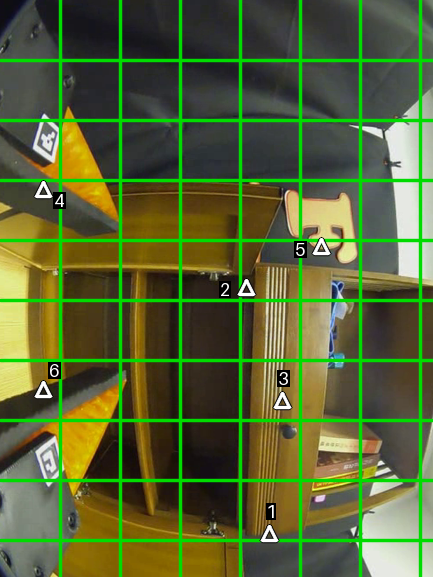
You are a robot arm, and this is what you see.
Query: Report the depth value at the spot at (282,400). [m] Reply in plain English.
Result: The spot at (282,400) sits about 0.450m away.
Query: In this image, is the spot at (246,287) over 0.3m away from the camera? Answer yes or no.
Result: yes
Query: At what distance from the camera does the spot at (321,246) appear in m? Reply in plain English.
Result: Roughly 0.949m from the viewpoint.
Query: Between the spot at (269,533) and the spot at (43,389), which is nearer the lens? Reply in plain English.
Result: Going with the spot at (43,389).
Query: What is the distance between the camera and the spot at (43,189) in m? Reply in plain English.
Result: Somewhere near 0.078m.
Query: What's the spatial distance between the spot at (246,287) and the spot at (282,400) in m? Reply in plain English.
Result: Straight line: 0.212m.
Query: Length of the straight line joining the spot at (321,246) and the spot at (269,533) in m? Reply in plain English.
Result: roughly 0.929m
